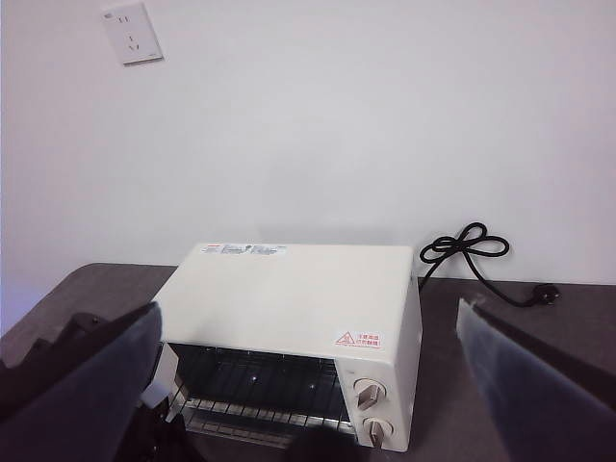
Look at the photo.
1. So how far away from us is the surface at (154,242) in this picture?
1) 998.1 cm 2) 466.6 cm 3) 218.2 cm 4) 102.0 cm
4
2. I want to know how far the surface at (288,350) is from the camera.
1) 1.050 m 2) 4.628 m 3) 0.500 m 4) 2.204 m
3
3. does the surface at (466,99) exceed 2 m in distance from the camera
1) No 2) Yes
1
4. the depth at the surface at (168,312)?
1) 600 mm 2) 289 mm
1
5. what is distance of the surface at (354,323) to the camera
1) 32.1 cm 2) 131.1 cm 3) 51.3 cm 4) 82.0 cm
3
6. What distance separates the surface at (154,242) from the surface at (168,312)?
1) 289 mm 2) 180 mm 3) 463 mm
3
